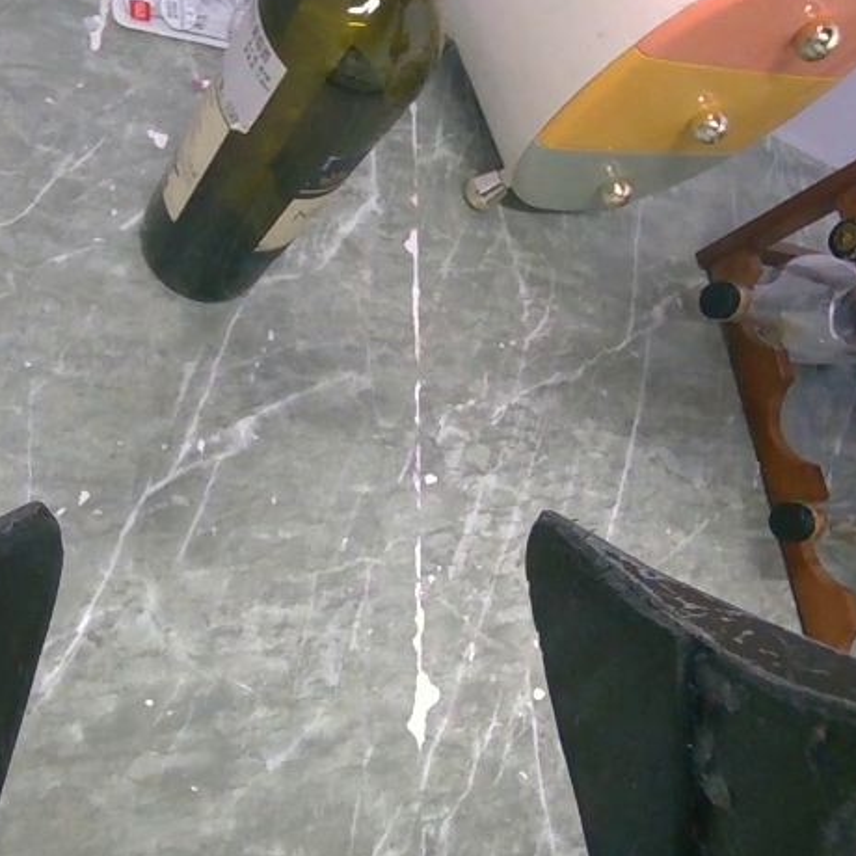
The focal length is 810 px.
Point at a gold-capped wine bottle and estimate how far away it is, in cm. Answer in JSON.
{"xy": [334, 40], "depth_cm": 28.8}
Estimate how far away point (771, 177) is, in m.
0.799
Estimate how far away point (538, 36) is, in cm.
46.7
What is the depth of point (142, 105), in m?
0.478
